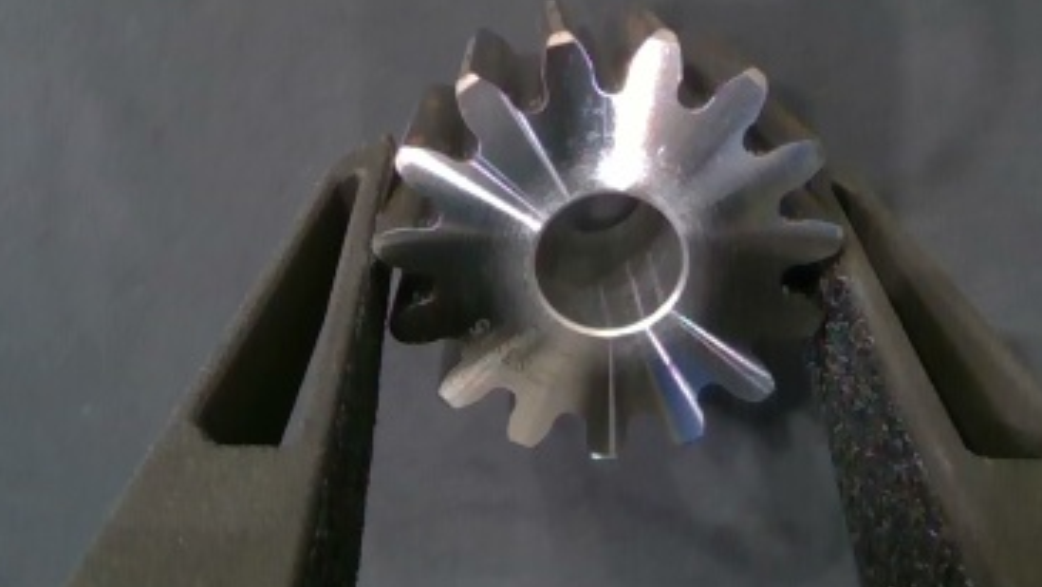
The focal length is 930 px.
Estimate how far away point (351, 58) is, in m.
0.160
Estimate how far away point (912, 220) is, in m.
0.151
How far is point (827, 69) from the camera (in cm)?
14.9
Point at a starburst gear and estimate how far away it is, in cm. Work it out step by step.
Pixel: (664, 257)
Edge pixels: (414, 145), (794, 335)
Apparent span = √((794 - 414)² + (335 - 145)²) = 425 px
Real span ≈ 4.7 cm
Distance from the camera = focal length × real span / apparent span = 930 × 4.7 / 425 = 10.3 cm
